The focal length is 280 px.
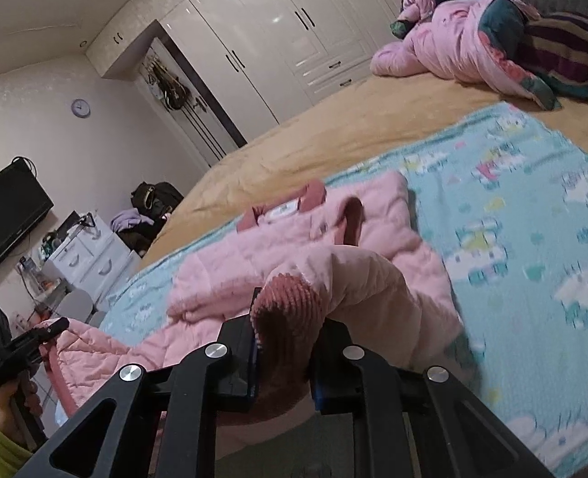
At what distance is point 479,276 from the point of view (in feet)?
0.91

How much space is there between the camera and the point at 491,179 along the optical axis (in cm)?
37.1

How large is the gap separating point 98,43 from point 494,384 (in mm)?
3844

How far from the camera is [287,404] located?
0.09 meters

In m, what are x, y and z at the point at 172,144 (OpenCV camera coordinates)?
(-1.540, -1.199, 3.176)

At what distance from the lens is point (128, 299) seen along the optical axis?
83.1cm

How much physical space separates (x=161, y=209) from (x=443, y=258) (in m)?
2.34

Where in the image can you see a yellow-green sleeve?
(3, 462)

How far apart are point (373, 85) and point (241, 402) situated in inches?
63.66

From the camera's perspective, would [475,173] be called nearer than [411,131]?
Yes

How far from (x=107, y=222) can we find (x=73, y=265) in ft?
2.56

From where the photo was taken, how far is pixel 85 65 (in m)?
2.06

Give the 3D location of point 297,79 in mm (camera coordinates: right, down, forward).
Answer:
(48, -1519, 2356)

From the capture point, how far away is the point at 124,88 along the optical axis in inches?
102.81

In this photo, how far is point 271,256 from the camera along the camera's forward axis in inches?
16.82

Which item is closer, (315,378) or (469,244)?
(315,378)

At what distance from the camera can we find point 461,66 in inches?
24.07

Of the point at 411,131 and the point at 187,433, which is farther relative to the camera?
the point at 411,131
